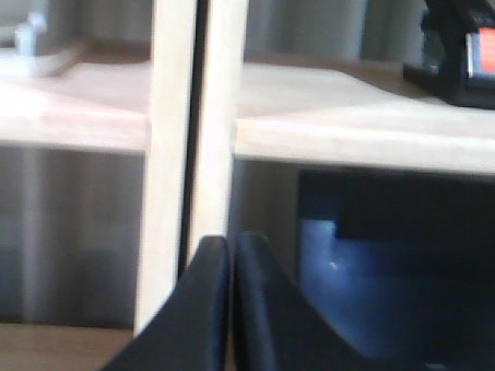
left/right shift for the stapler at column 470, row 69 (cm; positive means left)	-16
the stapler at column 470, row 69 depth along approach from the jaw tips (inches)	9
